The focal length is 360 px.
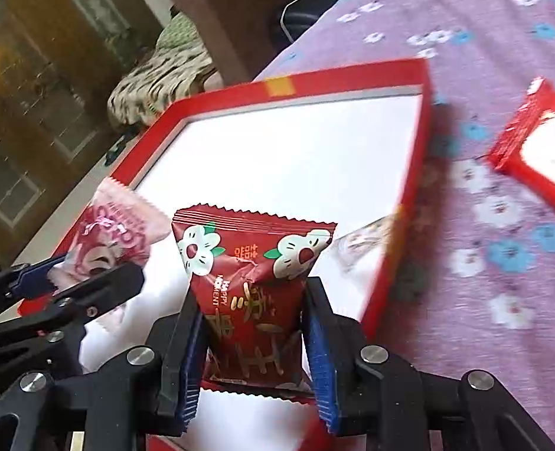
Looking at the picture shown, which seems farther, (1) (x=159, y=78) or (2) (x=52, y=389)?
(1) (x=159, y=78)

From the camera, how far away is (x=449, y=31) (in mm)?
278

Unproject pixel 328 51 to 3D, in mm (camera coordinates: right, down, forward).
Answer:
(56, -180, 345)

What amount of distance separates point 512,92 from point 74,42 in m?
3.227

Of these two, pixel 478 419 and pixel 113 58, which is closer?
pixel 478 419

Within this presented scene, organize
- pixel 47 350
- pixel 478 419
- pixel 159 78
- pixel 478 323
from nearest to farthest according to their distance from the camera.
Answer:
pixel 478 419, pixel 47 350, pixel 478 323, pixel 159 78

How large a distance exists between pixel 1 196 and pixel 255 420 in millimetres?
3100

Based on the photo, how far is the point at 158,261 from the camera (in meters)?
0.242

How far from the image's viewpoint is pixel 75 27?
2.381 metres

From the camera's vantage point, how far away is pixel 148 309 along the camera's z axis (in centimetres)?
21.7

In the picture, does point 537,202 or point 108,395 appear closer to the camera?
point 108,395

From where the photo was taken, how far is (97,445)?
0.050 meters

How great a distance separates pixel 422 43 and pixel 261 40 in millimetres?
1193

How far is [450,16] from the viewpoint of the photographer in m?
0.293

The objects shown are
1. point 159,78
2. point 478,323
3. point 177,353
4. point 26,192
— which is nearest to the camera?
point 177,353

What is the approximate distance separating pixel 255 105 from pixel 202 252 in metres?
0.234

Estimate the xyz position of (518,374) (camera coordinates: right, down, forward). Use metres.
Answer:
(0.097, 0.062, 0.114)

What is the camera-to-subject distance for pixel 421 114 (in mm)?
185

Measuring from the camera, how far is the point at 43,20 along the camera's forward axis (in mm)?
2158

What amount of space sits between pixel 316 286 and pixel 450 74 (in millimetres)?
228

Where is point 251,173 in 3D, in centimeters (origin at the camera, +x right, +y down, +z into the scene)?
(-1.9, -3.7, 26.0)

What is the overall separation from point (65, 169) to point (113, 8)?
1505 millimetres

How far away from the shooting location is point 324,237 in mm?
103
